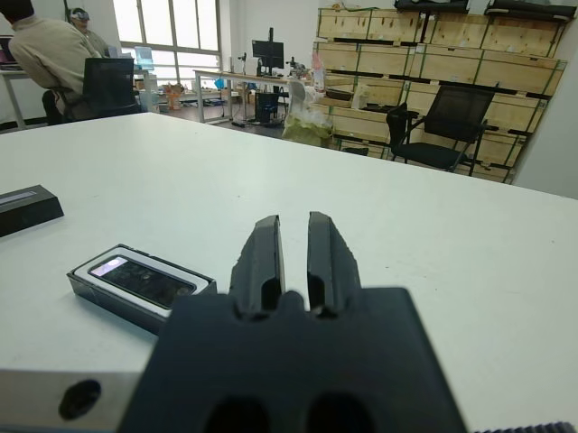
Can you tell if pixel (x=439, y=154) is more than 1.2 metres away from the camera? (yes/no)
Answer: yes
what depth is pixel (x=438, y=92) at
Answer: Roughly 2.14 metres from the viewpoint.
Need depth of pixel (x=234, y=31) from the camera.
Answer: Its depth is about 4.23 metres.
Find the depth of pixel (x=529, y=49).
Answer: 2.02 metres from the camera.
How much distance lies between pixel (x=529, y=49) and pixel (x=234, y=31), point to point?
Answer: Approximately 4.00 metres.
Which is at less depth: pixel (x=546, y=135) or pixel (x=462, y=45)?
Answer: It's pixel (x=546, y=135).
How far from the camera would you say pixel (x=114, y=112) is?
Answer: About 2.05 metres from the camera.
